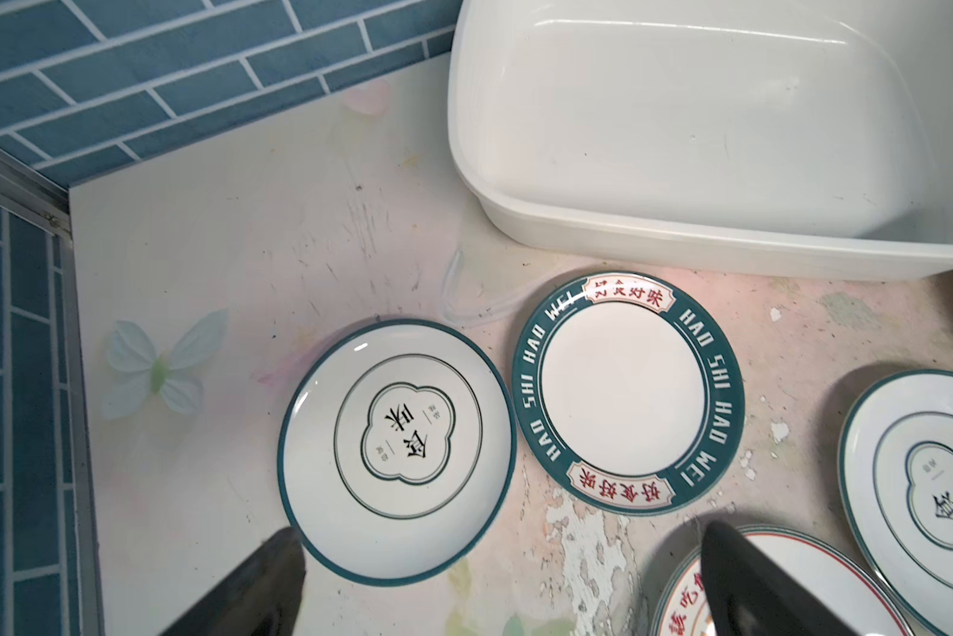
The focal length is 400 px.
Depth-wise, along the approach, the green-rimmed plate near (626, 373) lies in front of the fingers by 215 millimeters.
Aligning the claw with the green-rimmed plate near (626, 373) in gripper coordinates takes 108 millimeters right and 109 millimeters down.
